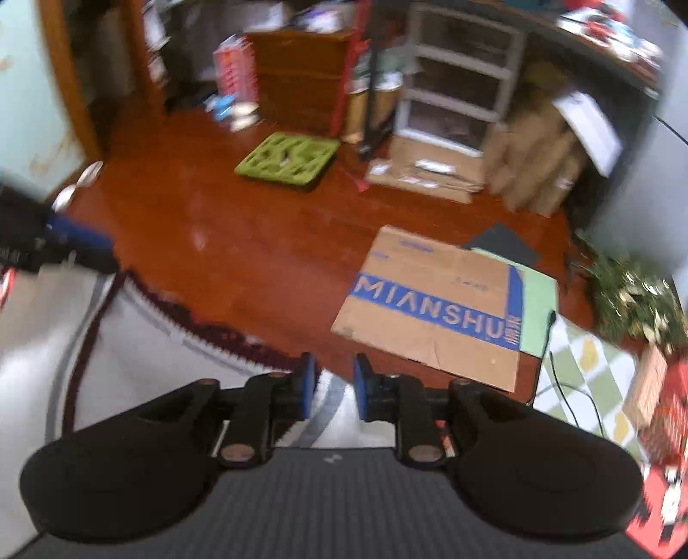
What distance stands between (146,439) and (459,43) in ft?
4.805

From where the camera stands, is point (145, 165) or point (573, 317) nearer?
point (573, 317)

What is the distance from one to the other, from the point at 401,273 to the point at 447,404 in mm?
785

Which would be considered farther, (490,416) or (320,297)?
(320,297)

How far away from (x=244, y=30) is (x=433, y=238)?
50.21 inches

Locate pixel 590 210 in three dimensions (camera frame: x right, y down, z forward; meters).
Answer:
(0.978, -0.276, 0.896)

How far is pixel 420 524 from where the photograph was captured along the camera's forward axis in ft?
0.121

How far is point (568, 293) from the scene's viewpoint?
81.0 centimetres

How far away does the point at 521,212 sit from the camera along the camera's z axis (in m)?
1.045

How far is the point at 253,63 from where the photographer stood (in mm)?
1224

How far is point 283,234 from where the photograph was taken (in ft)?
3.120

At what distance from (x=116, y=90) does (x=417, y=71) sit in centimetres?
258.3

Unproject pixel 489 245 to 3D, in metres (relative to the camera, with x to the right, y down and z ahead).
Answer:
(0.496, -0.119, 0.925)

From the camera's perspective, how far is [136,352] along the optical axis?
177mm

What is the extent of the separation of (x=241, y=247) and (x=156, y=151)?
94.2 centimetres

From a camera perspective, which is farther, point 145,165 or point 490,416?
point 145,165

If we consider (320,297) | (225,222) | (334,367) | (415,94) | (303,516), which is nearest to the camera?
(303,516)

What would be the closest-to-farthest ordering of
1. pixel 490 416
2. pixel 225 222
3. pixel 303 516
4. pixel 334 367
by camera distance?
1. pixel 303 516
2. pixel 490 416
3. pixel 334 367
4. pixel 225 222

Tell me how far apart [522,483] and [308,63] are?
141.7cm

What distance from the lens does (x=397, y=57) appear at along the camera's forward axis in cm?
102.7

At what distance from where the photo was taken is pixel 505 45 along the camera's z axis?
865mm

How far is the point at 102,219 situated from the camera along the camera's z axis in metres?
1.054

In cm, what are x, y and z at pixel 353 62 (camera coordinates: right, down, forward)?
(8.0, -82.9, 99.6)
